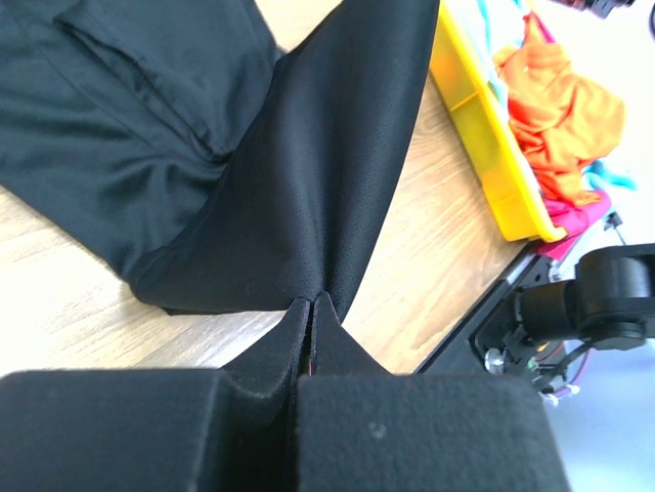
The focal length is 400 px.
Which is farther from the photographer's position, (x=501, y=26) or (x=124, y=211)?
(x=501, y=26)

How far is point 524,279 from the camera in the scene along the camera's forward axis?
1.545 feet

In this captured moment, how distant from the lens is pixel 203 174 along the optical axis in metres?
0.29

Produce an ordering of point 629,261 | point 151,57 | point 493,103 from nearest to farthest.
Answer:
point 151,57 < point 629,261 < point 493,103

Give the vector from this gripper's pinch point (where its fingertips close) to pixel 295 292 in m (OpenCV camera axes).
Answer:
(-0.007, -0.003, 0.004)

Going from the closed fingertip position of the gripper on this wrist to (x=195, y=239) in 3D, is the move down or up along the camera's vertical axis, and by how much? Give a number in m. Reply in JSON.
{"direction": "up", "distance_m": 0.026}

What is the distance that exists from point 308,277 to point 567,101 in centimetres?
49.2

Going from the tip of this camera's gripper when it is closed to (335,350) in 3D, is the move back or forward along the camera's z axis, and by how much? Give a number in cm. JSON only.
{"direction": "back", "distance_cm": 5.9}

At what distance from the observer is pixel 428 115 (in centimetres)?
46.7

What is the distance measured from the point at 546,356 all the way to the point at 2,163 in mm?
515

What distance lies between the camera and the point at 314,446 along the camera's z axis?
0.097ft

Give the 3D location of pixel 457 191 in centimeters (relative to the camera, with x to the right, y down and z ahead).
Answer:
(14.7, -6.9, 46.1)

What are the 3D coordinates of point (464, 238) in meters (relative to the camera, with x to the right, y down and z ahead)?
(0.149, -0.014, 0.444)

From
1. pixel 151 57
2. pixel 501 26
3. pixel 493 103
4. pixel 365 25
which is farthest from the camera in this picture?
pixel 501 26

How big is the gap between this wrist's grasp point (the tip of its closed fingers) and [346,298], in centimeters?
1.3

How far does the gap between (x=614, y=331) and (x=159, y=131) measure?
40.5cm

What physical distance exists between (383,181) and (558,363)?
386 mm

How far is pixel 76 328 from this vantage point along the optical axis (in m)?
0.23

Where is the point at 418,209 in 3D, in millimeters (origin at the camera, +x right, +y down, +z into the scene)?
(91, -43, 414)

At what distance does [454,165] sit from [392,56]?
0.32 m

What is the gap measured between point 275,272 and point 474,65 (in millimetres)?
382

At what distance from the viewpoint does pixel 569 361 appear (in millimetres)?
386

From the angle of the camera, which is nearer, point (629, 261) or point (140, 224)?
point (140, 224)

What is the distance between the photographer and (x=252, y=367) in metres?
0.08

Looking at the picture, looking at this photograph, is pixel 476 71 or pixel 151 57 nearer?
pixel 151 57

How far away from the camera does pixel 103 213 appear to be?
0.810 feet

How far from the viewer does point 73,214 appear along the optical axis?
0.781 ft
